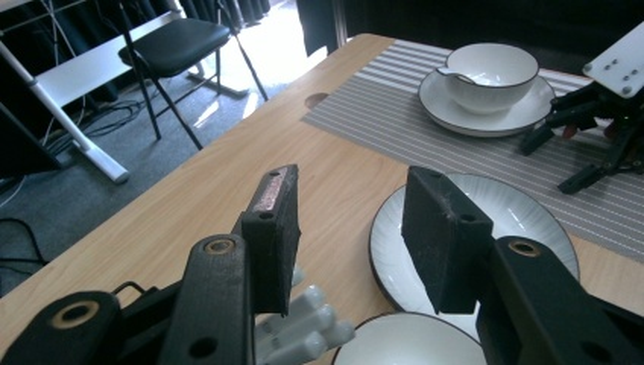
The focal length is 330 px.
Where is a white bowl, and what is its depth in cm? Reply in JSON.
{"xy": [500, 66], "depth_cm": 46.5}
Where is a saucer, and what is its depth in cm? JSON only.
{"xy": [508, 122], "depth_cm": 45.0}
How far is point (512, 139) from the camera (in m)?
0.441
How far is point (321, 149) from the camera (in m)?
0.480
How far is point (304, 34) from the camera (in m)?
1.546
